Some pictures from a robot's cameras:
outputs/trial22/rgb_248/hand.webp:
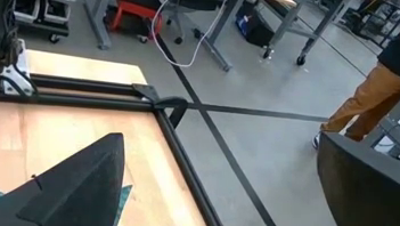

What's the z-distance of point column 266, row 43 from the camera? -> The camera's distance to point column 266, row 43 comes out to 4.16 meters.
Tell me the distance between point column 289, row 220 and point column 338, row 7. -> Taking depth into account, point column 289, row 220 and point column 338, row 7 are 2.71 meters apart.
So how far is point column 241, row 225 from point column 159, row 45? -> Measured in 3D, the distance from point column 241, row 225 to point column 159, row 45 is 1.75 meters.
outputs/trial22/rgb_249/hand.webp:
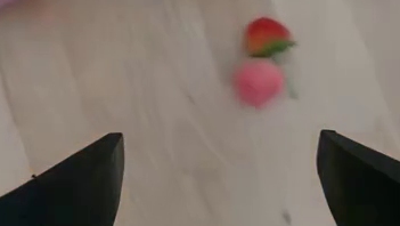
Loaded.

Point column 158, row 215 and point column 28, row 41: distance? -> distance from point column 158, row 215 to point column 28, row 41 is roughly 0.15 meters
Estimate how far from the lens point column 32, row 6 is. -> In camera coordinates, point column 32, row 6 has a depth of 0.25 meters.
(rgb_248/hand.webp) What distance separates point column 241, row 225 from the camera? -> The camera's distance to point column 241, row 225 comes out to 2.02 meters.
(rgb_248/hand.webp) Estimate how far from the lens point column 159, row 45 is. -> Seen from the camera, point column 159, row 45 lies at a depth of 3.18 meters.
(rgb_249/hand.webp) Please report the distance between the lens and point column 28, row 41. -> Looking through the camera, point column 28, row 41 is about 0.25 meters away.
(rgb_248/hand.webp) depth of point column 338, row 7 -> Point column 338, row 7 sits 4.01 meters from the camera.
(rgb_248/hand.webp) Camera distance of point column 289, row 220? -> Point column 289, row 220 sits 2.22 meters from the camera.
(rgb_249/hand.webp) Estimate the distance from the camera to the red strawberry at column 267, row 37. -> As far as I can tell, the red strawberry at column 267, row 37 is 0.22 meters from the camera.
